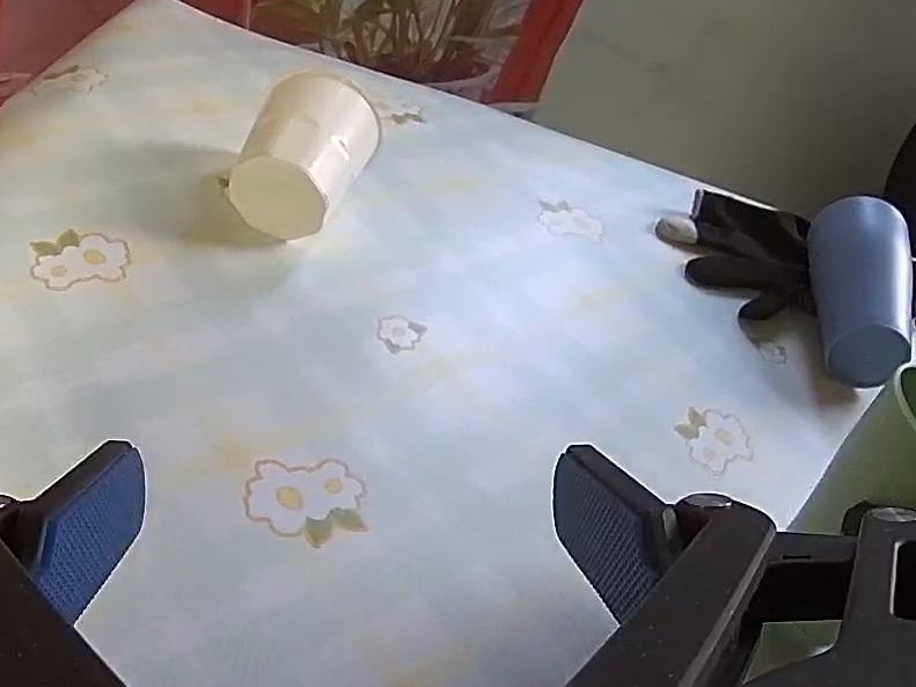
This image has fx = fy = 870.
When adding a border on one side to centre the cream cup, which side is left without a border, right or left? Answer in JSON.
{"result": "right"}

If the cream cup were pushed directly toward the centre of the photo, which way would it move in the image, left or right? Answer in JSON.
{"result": "right"}

